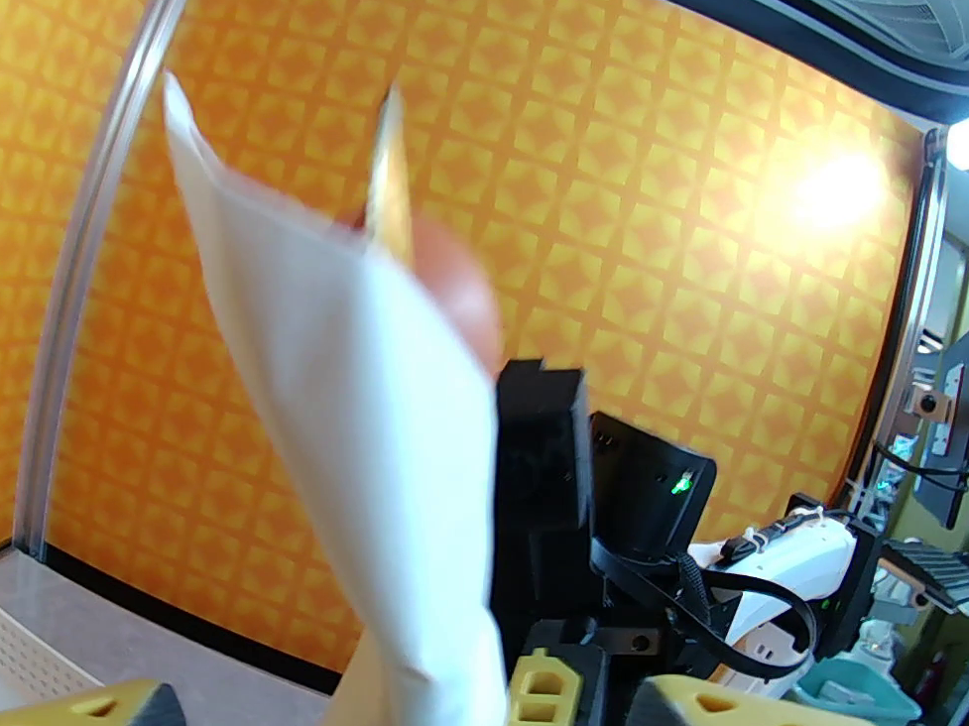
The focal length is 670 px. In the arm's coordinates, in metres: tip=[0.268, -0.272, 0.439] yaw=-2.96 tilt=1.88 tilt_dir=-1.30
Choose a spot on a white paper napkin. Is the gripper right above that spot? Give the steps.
White paper napkin: pixel (372, 402)
Spot straight below the gripper: (352, 682)
Offset right in the picture ≈ -0.009 m (measured parallel to the ground, though from here the point appears right of the landing spot)
Offset up in the picture ≈ 0.001 m
Picture right, in the arm's axes = (cos(yaw), sin(yaw)) = (cos(-2.96), sin(-2.96)) = (-0.984, -0.181)
Picture up, in the arm's axes = (-sin(yaw), cos(yaw)) = (0.181, -0.984)
Move = offset right × picture right + offset up × picture up = -0.009 × (-0.984, -0.181) + 0.001 × (0.181, -0.984) = (0.009, 0.001) m
New position = tip + move = (0.268, -0.272) + (0.009, 0.001) = (0.277, -0.271) m
Distance to move = √(0.009² + 0.001²) = 0.009 m
Lined up (within 0.02 m)? 0.009 < 0.02, so yes
